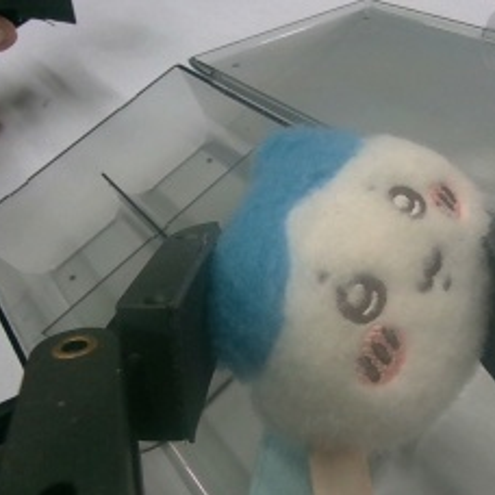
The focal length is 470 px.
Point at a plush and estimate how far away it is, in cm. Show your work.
Position in the image: (346, 313)
Edges: (339, 447), (358, 135)
Apparent span = sqrt((358 - 339)^2 + (447 - 135)^2) = 313 px
Real span: about 5.3 cm
Depth = focal length * real span / apparent span = 470 * 5.3 / 313 = 8.0 cm
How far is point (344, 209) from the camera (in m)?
0.07
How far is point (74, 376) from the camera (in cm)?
6.2
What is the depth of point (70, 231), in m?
0.22
